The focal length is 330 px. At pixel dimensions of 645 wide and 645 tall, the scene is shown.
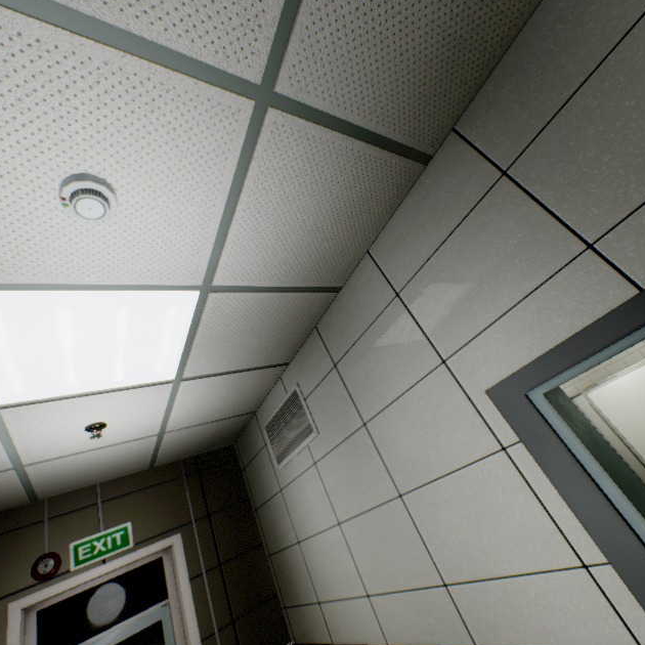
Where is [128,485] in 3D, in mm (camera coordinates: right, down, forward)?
(-2117, 1779, 3568)

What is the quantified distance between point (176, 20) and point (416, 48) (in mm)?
865

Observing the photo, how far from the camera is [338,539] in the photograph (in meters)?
2.63

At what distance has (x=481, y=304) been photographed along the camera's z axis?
1.60 m

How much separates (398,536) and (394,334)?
4.29 feet

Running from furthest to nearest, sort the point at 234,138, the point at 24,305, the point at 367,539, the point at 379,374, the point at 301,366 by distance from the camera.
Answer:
the point at 301,366
the point at 367,539
the point at 379,374
the point at 24,305
the point at 234,138

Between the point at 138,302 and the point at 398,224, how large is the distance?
4.98 feet

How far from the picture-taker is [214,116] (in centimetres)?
115

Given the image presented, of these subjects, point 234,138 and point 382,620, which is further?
point 382,620

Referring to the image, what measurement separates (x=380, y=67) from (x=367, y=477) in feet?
7.66

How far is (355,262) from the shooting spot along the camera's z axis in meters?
2.21

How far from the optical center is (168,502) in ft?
11.9

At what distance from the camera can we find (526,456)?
1470 mm

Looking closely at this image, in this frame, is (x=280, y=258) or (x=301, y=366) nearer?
(x=280, y=258)

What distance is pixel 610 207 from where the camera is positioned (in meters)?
1.20

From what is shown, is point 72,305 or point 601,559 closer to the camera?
point 601,559

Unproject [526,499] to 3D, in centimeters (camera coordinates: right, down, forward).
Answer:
(92, 80, 148)

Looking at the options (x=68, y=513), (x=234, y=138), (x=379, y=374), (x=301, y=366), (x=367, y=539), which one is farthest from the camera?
(x=68, y=513)

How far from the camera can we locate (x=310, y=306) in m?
2.42

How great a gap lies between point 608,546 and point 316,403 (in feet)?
6.24

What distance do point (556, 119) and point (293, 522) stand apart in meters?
3.56

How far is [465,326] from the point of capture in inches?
65.7

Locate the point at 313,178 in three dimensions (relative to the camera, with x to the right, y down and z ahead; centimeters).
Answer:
(-4, -68, 154)
